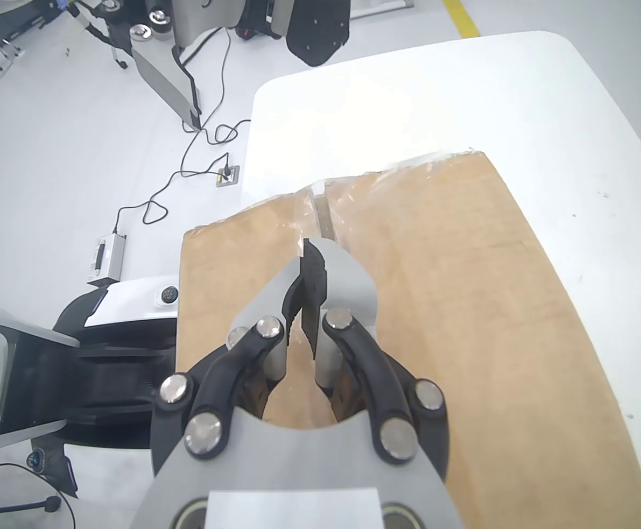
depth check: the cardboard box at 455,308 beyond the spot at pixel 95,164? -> no
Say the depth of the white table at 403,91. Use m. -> roughly 0.442 metres
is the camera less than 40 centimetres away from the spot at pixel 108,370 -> no
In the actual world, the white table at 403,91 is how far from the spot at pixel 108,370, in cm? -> roughly 92.4 centimetres
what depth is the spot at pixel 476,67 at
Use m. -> roughly 0.435 metres
